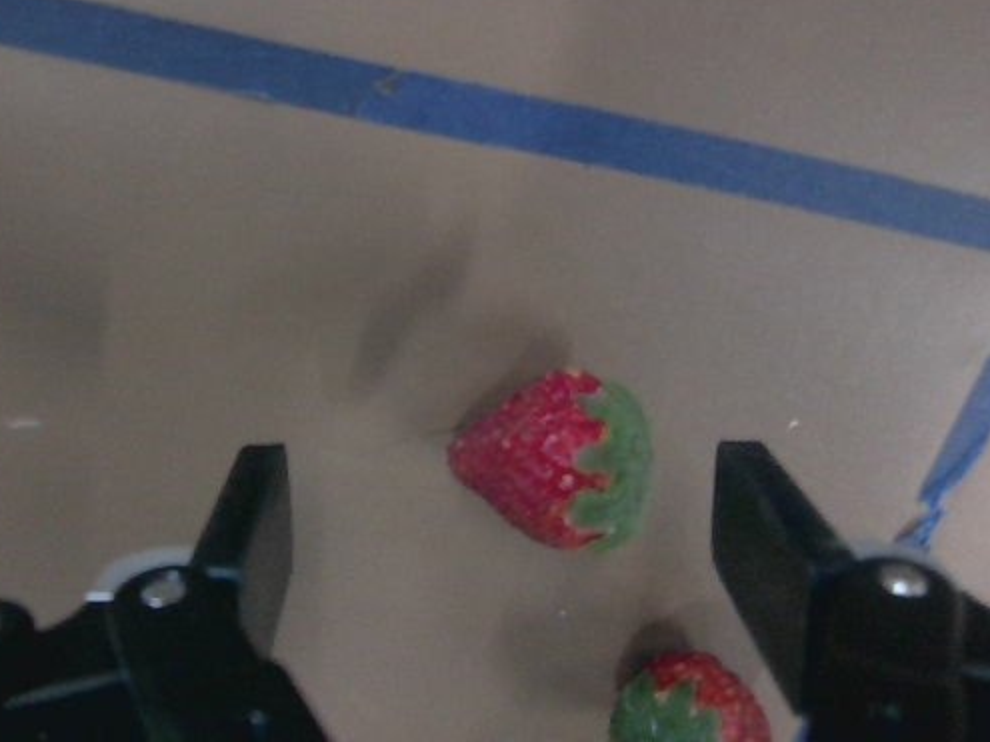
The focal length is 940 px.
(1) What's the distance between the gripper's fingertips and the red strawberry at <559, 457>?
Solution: 1.1 centimeters.
